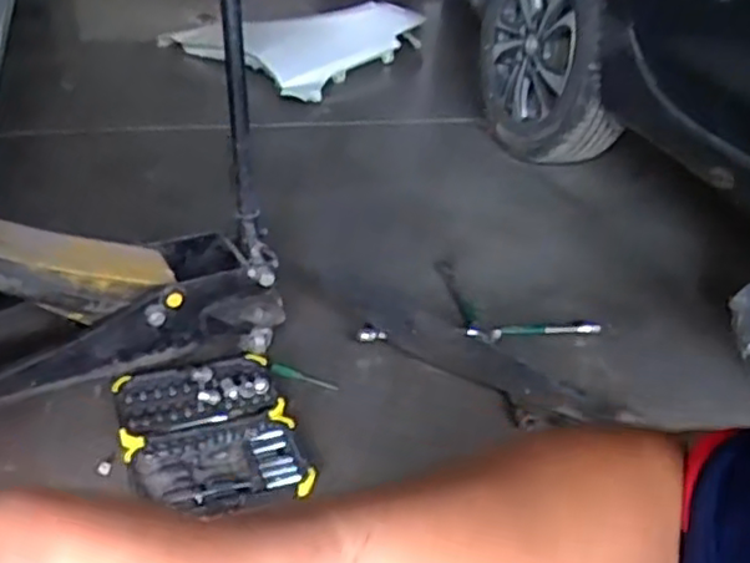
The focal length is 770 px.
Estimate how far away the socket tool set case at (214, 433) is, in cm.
121.3
